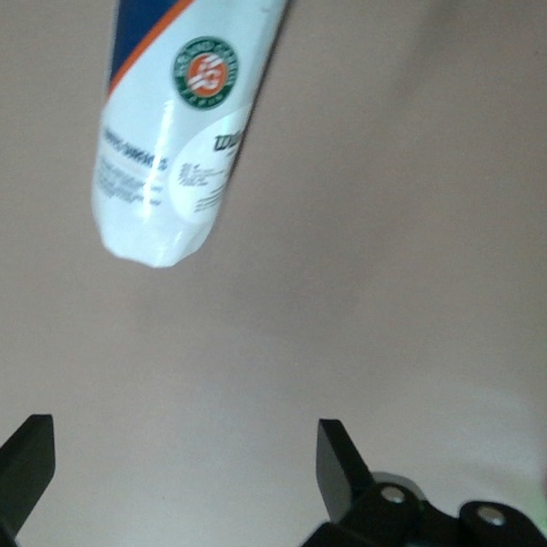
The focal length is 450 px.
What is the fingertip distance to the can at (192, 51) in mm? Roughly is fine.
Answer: 153
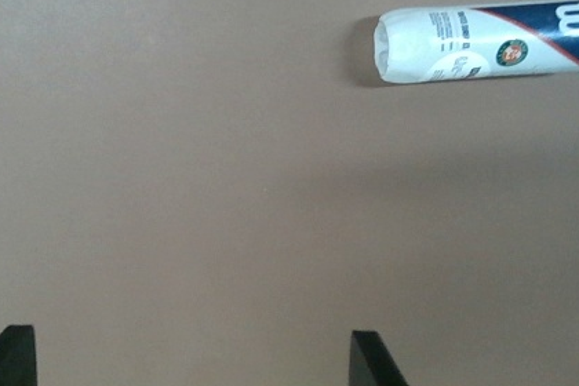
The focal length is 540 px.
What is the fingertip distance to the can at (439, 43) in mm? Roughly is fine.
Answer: 442
